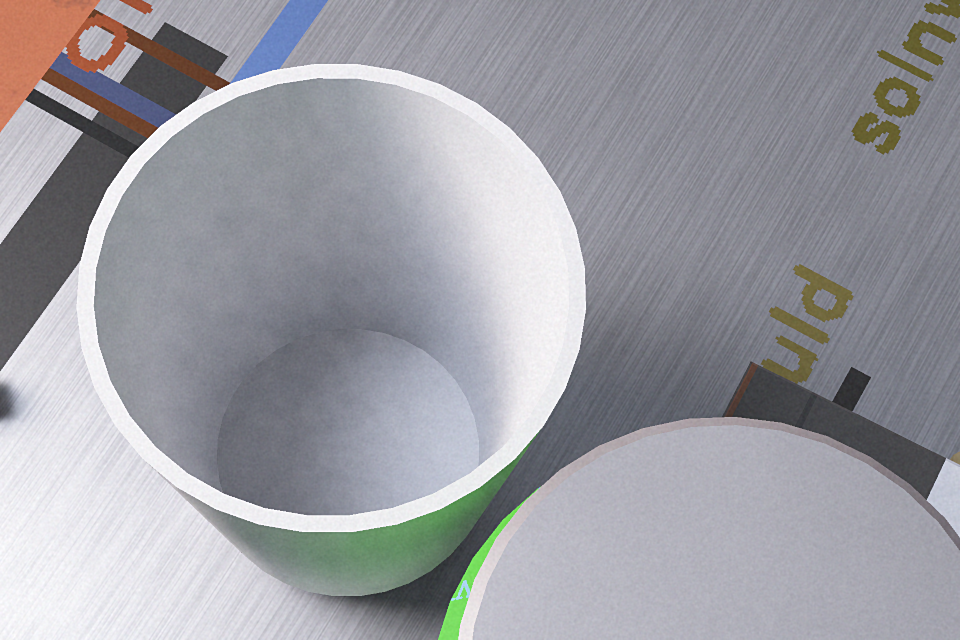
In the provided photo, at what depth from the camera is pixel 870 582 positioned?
0.996 ft

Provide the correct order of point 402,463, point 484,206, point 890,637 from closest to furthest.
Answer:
1. point 890,637
2. point 484,206
3. point 402,463

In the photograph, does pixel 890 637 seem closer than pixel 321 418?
Yes

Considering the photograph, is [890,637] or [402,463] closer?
[890,637]

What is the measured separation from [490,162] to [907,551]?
0.124m

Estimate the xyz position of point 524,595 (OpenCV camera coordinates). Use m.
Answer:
(0.006, 0.040, 0.301)

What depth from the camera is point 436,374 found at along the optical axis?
1.527 feet

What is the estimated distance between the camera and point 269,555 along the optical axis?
1.322 feet

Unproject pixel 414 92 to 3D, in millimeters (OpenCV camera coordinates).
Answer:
(-12, -42, 389)

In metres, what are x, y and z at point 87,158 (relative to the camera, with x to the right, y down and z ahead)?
(-0.091, -0.038, 0.487)

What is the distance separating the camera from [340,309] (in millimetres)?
461

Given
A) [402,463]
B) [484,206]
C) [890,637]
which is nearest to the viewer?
[890,637]

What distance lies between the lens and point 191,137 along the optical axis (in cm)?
38.8

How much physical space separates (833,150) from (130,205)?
0.607 feet

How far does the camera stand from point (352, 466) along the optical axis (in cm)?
45.7

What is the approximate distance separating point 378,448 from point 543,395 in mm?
99

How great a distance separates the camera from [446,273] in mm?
435

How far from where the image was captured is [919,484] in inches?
16.98

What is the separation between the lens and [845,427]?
436mm

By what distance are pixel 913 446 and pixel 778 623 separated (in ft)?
0.468

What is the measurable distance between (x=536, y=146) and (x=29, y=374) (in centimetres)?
12.8

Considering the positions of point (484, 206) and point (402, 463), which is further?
point (402, 463)

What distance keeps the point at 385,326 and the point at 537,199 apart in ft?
0.298
